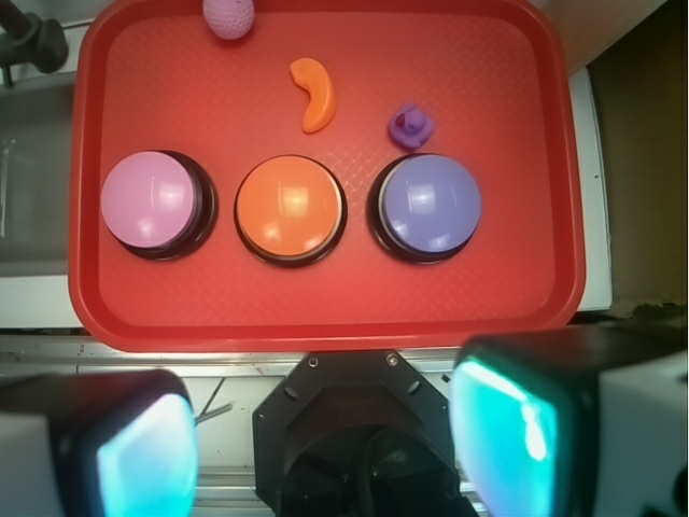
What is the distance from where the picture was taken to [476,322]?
0.927 feet

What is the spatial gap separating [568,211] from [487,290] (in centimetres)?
9.3

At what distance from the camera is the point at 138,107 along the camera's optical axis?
0.283m

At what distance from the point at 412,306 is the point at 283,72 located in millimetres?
218

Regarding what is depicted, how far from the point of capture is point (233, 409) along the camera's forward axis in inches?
10.94

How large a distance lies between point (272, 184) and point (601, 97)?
306 millimetres

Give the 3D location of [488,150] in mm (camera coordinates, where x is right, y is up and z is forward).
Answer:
(135, 95, 292)

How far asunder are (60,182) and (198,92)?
0.465ft

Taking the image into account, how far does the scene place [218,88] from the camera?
285 millimetres

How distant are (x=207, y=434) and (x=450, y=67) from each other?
363 millimetres

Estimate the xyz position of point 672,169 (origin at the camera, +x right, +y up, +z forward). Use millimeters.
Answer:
(259, 71, 238)

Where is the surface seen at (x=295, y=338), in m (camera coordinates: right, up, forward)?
(-0.024, -0.057, 0.269)

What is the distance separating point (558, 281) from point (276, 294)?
9.13 inches

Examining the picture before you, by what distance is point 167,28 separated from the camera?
28.8cm

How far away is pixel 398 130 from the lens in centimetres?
27.6

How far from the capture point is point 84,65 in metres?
0.272

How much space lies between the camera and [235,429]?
0.277m

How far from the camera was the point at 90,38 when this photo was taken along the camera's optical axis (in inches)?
10.76
